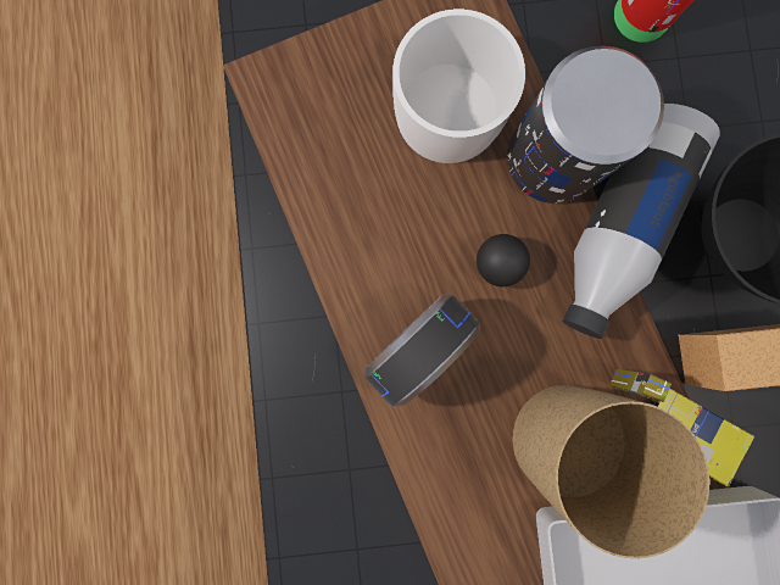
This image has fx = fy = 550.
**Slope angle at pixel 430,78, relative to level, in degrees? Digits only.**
0

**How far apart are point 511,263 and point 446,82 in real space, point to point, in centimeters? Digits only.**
16.2

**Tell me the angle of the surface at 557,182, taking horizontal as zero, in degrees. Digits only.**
90

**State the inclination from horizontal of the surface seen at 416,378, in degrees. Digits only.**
22

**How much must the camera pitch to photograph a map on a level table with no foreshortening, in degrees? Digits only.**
4

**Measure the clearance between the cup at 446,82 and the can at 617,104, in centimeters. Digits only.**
0.9

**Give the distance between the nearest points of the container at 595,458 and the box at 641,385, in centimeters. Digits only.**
1.1

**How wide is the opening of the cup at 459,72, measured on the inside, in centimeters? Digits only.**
8.2

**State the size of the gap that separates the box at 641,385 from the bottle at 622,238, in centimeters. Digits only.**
3.2

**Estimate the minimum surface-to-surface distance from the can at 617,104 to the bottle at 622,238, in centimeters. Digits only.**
0.4

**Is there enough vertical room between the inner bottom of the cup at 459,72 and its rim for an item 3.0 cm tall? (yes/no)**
yes

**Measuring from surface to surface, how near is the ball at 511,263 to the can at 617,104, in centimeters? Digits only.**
3.9

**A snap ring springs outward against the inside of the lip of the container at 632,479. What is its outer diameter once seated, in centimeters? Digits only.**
8.4

